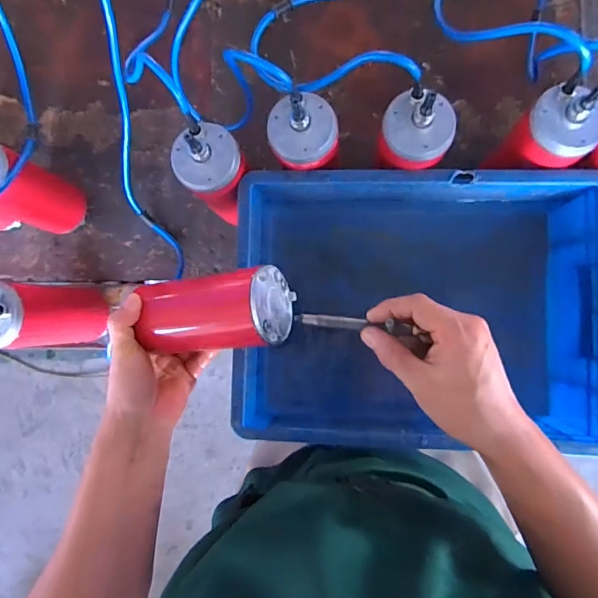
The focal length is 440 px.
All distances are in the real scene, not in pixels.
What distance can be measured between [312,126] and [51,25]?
1.824 feet

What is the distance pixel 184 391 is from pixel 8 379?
51.11 inches

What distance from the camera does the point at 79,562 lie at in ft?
1.256

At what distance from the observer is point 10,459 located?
1.472m

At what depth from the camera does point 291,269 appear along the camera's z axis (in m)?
0.596

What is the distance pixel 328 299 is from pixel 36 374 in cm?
129.3

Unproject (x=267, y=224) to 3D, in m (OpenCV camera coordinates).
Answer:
(-0.040, -0.096, 0.570)

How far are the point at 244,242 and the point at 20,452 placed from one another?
140.4 cm

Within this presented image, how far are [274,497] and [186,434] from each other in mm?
1164

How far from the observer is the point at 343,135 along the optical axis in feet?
2.051

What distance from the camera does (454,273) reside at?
576 mm

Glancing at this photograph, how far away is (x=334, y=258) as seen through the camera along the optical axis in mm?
601

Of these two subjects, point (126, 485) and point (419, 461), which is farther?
point (419, 461)

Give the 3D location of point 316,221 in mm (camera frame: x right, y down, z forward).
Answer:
(24, -104, 585)

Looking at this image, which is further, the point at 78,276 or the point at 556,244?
the point at 78,276

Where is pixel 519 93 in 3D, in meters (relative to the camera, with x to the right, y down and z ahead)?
(0.307, -0.286, 0.601)

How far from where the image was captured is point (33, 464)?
146.9 centimetres

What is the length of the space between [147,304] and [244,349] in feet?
0.368

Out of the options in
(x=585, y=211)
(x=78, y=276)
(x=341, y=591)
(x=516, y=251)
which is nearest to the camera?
(x=341, y=591)

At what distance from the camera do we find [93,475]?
0.410 metres

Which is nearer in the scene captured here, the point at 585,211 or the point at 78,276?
the point at 585,211

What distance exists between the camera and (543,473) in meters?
0.315

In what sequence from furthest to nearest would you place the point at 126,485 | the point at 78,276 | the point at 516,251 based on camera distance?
the point at 78,276 > the point at 516,251 > the point at 126,485
